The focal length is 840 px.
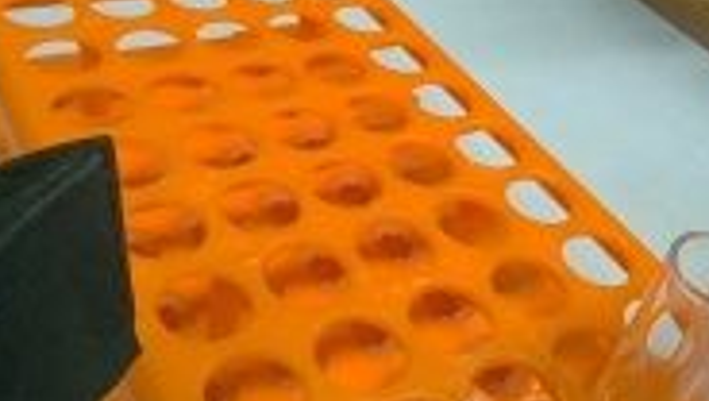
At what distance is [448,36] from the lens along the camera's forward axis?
362 mm

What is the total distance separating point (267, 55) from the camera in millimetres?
238

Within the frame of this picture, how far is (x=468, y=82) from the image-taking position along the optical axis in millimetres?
247

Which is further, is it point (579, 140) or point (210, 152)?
point (579, 140)

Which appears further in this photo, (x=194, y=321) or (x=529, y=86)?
(x=529, y=86)

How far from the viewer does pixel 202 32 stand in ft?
0.813

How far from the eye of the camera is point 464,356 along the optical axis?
0.171m

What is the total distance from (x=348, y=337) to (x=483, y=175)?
63mm

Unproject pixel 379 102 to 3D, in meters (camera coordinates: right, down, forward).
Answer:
(0.008, -0.028, 0.233)

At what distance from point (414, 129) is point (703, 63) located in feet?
0.756

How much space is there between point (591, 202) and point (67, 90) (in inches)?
5.29

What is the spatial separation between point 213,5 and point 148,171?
15.5 centimetres

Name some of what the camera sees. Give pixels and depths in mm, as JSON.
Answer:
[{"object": "orange plastic multi-hole rack", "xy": [314, 237], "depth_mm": 189}]

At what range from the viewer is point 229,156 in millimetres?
213

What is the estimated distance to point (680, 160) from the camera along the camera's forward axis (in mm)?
323

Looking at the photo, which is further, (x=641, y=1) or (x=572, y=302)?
(x=641, y=1)

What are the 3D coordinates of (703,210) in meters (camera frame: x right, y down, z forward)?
(0.131, 0.004, 0.302)

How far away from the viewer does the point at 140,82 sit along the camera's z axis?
0.720 ft
